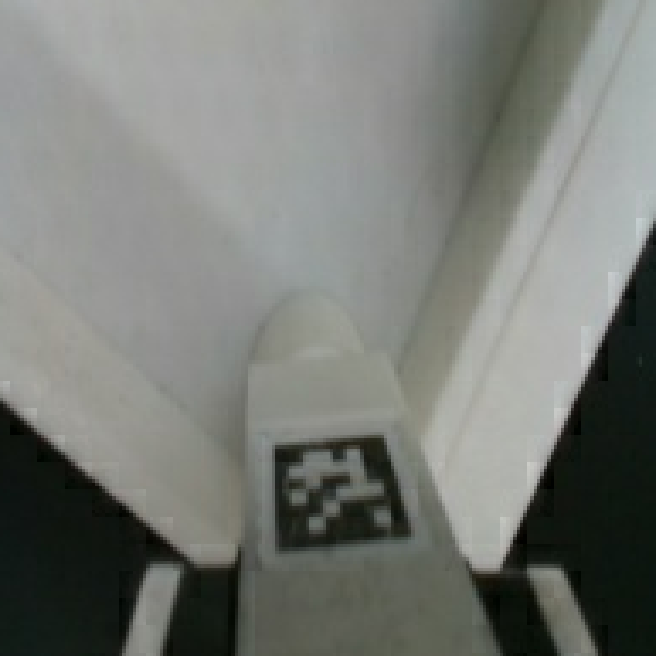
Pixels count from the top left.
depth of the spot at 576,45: 116 mm
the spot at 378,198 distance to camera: 138 mm
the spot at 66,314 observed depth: 130 mm
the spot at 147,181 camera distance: 130 mm
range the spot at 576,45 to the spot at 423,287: 47 mm
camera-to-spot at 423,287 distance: 142 mm
